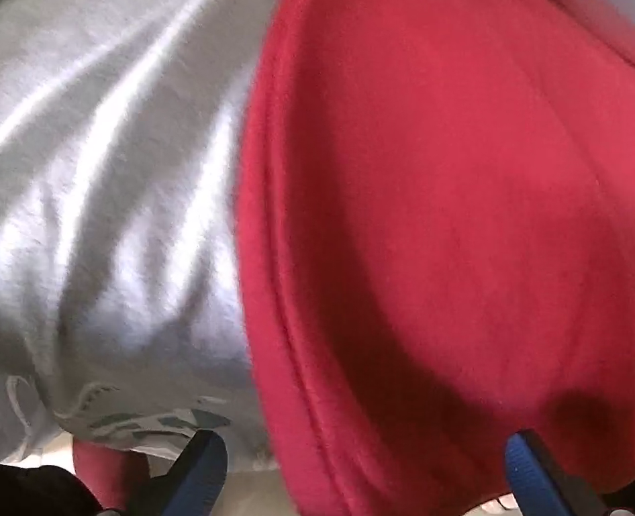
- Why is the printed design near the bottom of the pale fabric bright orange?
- It's not orange; it's dark green.
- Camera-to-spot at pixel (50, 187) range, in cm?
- The spot at pixel (50, 187) sits 7.9 centimeters from the camera.
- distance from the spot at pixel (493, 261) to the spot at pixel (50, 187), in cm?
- In the real scene, the spot at pixel (493, 261) and the spot at pixel (50, 187) are separated by 11.3 centimeters, point to point.
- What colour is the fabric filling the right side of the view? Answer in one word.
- Red
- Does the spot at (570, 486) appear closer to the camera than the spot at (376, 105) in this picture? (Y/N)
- Y
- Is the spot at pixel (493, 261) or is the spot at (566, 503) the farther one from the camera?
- In terms of distance to the camera, between the spot at pixel (493, 261) and the spot at (566, 503) the larger belongs to the spot at pixel (493, 261).
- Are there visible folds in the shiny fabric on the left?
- Yes, the fabric on the left has several visible folds.
